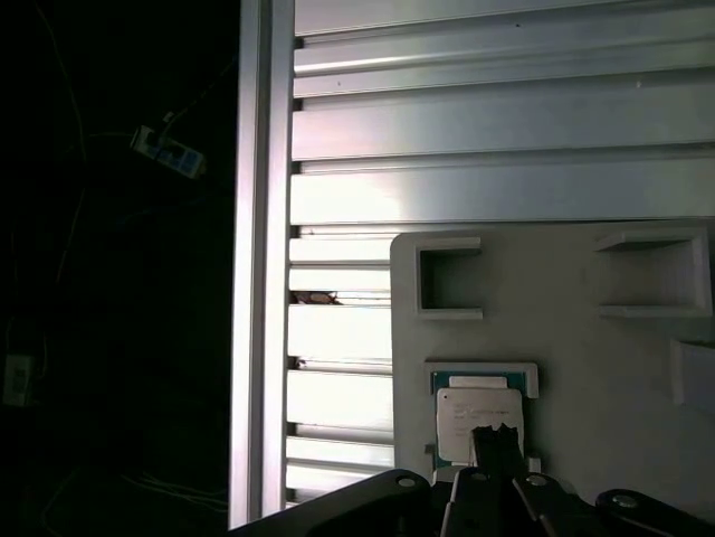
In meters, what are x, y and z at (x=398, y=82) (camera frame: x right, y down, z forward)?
(0.025, -0.115, 0.260)

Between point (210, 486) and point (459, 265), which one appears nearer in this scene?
point (459, 265)

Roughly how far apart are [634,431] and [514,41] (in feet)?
0.69

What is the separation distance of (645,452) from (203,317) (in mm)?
1226

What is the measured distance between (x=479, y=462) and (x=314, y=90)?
23.2 centimetres

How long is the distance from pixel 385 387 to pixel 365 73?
18.6 centimetres

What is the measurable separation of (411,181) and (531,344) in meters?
0.11

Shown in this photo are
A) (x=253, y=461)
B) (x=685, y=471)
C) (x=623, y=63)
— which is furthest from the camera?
(x=253, y=461)

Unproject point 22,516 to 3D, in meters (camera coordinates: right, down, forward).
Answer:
(-1.118, 0.804, 1.476)

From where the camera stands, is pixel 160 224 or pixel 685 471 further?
pixel 160 224

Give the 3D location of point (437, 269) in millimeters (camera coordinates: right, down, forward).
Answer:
(45, -4, 242)

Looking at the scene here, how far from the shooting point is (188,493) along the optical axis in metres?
1.28

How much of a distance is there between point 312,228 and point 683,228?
0.19m

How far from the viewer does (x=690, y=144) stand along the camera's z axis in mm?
216

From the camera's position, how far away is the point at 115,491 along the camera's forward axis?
1.36 m

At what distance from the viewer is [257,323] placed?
26.9 cm

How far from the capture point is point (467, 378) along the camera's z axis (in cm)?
22.5

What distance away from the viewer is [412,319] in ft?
0.79

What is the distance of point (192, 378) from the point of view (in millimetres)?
1291

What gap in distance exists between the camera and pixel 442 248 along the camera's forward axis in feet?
0.72

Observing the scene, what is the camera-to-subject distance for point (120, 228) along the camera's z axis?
4.591 feet

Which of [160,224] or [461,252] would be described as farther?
[160,224]

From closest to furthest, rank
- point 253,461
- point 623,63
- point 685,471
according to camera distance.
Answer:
point 685,471 → point 623,63 → point 253,461
